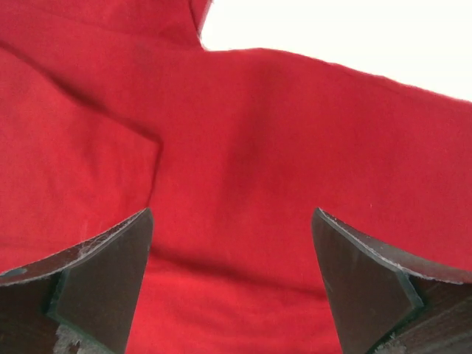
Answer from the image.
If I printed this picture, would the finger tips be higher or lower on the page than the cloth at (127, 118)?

Lower.

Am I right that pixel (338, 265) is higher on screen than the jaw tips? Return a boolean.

False.

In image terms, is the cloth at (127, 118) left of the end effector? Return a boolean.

True

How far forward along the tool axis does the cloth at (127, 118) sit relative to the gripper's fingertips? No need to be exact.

5 in.

